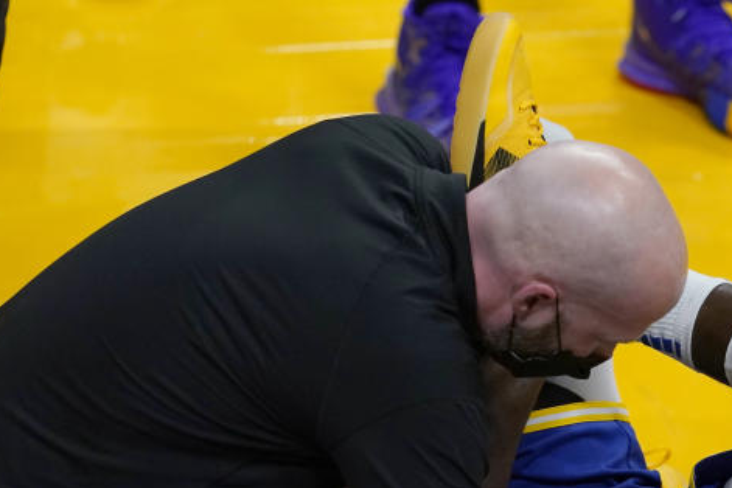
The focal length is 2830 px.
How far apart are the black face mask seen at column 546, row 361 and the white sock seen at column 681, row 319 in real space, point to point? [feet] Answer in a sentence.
I'd say 1.4ft.
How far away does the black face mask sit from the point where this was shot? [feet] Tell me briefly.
9.2ft, roughly.
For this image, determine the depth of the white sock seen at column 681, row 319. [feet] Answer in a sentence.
I'd say 10.5ft.
